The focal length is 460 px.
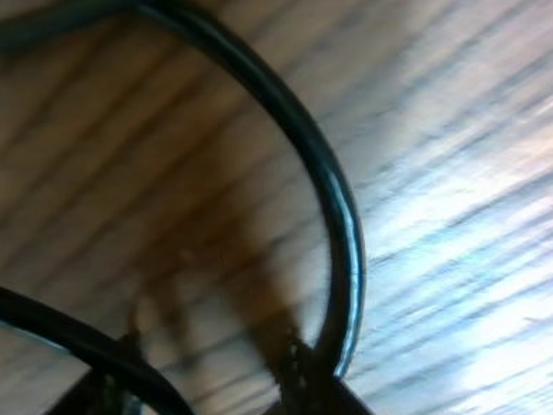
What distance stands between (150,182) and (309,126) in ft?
0.094

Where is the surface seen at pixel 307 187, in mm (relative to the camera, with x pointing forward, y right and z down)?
(81, 5, -3)

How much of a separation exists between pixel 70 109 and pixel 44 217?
2.1 centimetres

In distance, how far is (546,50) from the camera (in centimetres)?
7.5

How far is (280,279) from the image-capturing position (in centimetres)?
8.9

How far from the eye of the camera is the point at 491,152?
81 mm

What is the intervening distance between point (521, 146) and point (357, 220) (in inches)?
1.15

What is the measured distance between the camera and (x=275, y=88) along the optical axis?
2.84 inches

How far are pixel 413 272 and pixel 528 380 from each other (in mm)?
40

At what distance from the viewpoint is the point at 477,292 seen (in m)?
0.094

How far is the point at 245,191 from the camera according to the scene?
8.1 cm

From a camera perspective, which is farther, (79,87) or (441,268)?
(441,268)

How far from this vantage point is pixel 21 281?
3.33 inches

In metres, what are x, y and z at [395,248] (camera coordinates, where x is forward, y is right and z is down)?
(0.088, 0.021, 0.008)

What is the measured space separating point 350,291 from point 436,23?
0.161ft

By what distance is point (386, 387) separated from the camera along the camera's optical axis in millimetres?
104

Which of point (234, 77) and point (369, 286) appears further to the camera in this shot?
point (369, 286)

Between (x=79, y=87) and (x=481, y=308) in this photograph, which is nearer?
(x=79, y=87)

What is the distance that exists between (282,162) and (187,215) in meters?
0.019

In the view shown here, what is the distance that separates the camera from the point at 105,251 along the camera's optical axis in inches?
3.28

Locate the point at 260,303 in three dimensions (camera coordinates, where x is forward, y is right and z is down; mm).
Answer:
(91, -3, 19)
